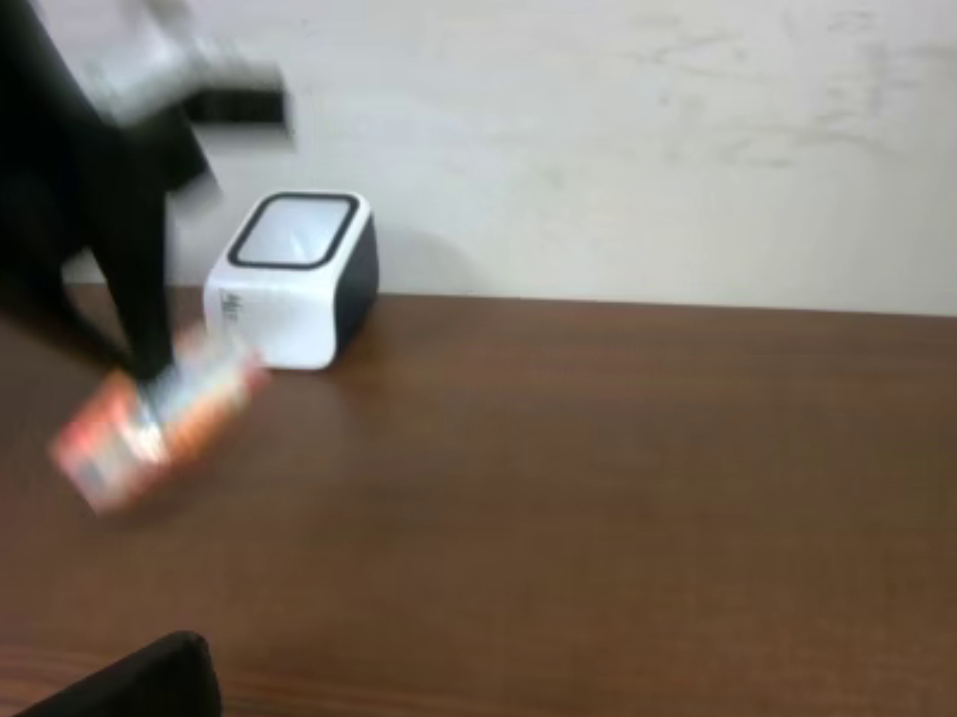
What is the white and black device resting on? It is on the brown wooden surface, next to the pale wall.
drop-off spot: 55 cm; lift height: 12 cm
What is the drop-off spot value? 55 cm
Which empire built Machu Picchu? The Inca Empire
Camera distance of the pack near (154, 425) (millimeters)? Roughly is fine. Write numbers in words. Two hundred eighty-eight millimetres
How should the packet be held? Gently but firmly, without crushing it.
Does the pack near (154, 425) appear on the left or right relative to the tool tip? Left
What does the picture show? A dark gripper holds a blurry orange and white packet over a brown wooden surface, with a white and black box-shaped device standing by a pale wall.
